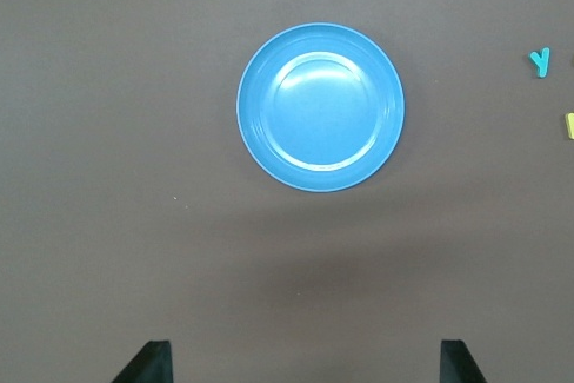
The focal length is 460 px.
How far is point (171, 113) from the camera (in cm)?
56.0
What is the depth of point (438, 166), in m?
0.569
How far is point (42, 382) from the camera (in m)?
0.622
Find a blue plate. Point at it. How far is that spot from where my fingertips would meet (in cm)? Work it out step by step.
Where the fingertips would meet: pixel (307, 351), depth ~ 16.4 cm
Blue plate: pixel (321, 93), depth ~ 55.0 cm
Ahead = object depth - fingertip depth = 55.0 - 16.4 = 38.6 cm
Right of the fingertips ~ -0.8 cm
Down from the fingertips ~ -16.4 cm
Straight-line distance = sqrt(ahead**2 + right**2 + down**2) = sqrt(38.6**2 + (-0.8)**2 + (-16.4)**2) = 41.9 cm
